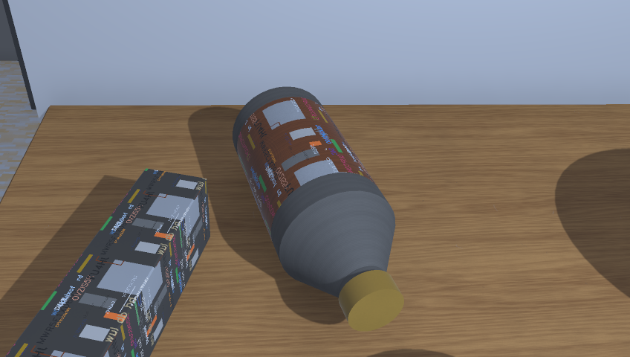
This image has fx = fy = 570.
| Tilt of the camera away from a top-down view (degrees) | 53° |
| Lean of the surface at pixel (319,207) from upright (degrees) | 48° |
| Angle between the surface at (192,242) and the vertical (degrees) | 0° |
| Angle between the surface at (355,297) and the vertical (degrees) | 42° |
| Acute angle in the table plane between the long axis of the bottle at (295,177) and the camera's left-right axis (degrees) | 71° |
